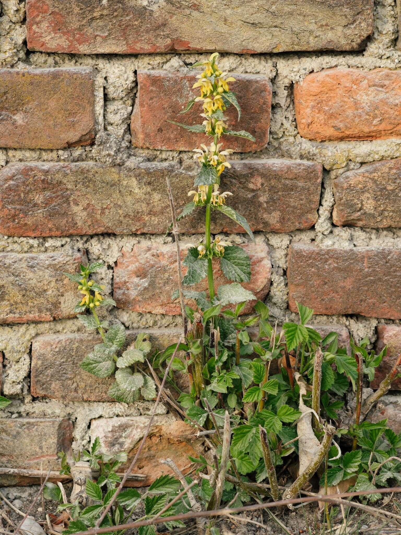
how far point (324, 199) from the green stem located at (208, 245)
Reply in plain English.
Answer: Looks like 4.1 in.
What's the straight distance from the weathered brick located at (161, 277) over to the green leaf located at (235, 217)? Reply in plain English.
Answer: Roughly 3.3 in.
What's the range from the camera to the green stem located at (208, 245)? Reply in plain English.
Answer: 22.6 in.
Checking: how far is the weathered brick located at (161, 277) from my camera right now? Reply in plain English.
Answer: Somewhere near 23.5 in.
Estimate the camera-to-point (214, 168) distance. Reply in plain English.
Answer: About 22.0 in from the camera.
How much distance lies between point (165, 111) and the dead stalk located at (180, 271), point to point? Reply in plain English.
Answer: It's about 5.0 in.
